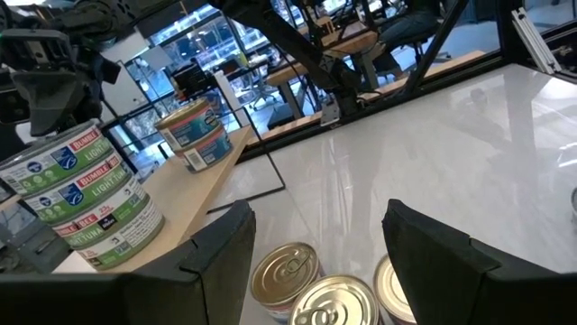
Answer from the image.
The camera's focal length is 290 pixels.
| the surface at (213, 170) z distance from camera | 0.412 meters. |
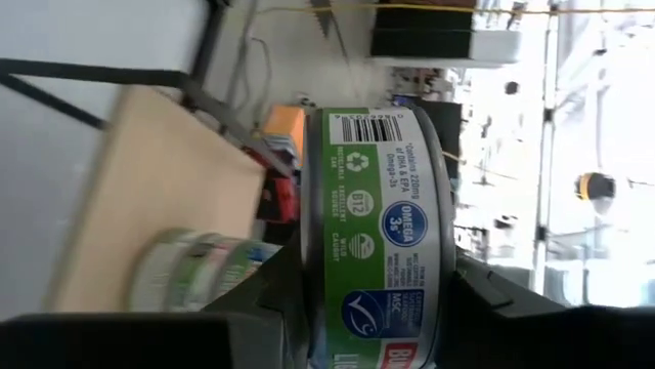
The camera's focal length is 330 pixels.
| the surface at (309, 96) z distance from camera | 3.057 meters. |
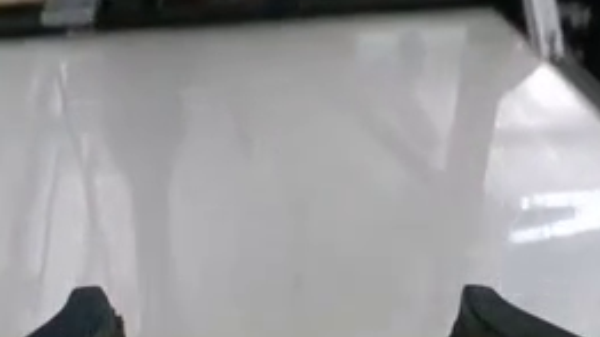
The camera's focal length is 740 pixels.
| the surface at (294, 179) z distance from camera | 0.506 meters. |
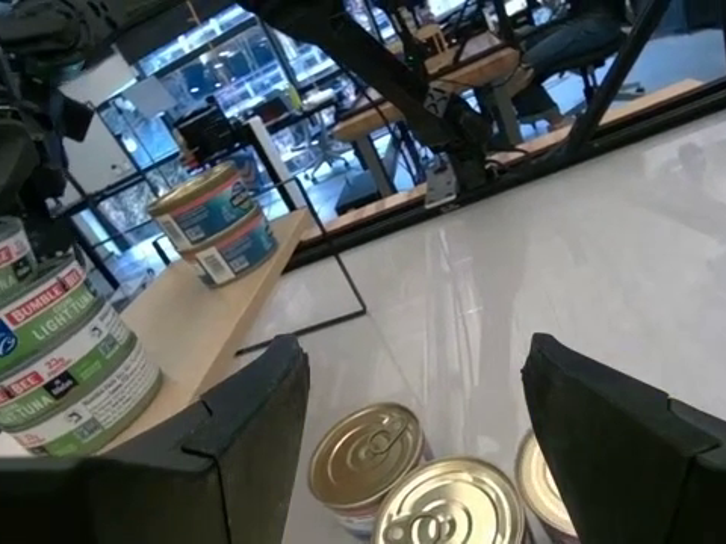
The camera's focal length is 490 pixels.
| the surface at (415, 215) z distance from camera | 0.760 meters. |
